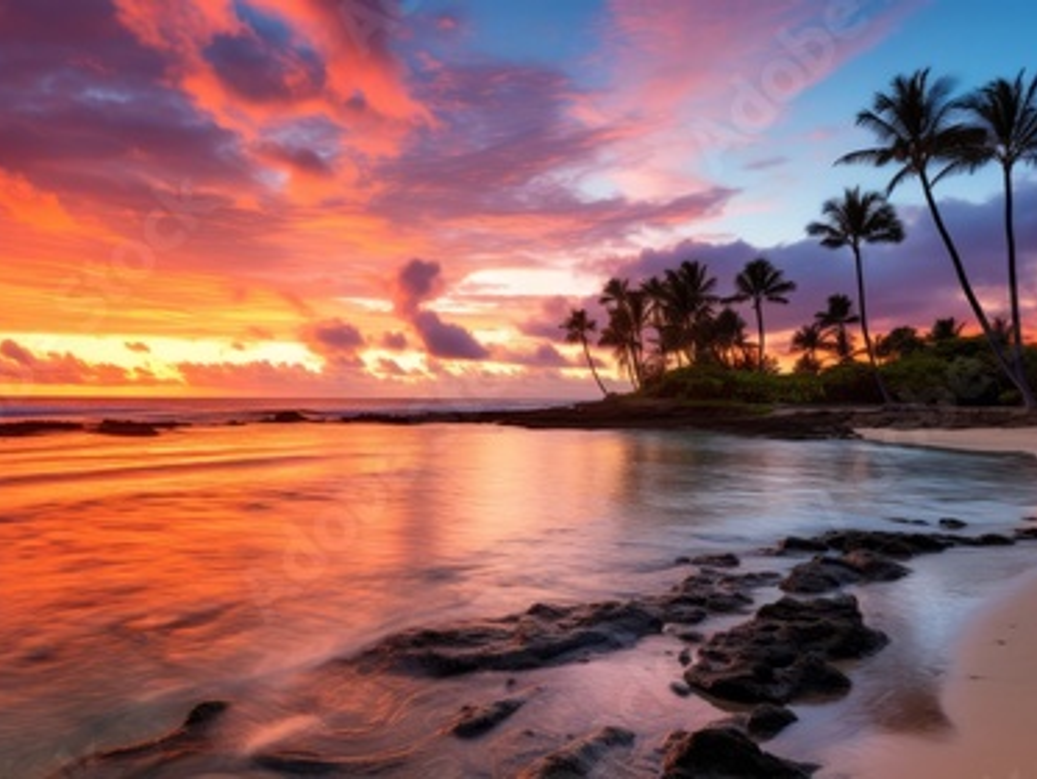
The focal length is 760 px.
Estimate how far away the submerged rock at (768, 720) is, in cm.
436.7
